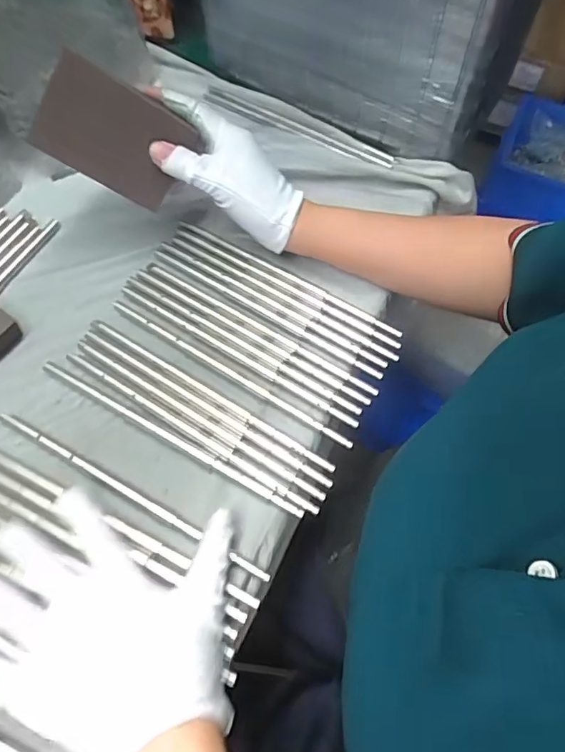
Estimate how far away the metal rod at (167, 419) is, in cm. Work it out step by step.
Edge pixels: (49, 363), (304, 513)
True size ≈ 20.3 cm
Size in the image = √((304 − 49)² + (513 − 363)²) = 296 px
Focal length ≈ 520 px
Distance from the camera = focal length × true size ÷ size in the image = 520 × 20.3 ÷ 296 = 35.7 cm
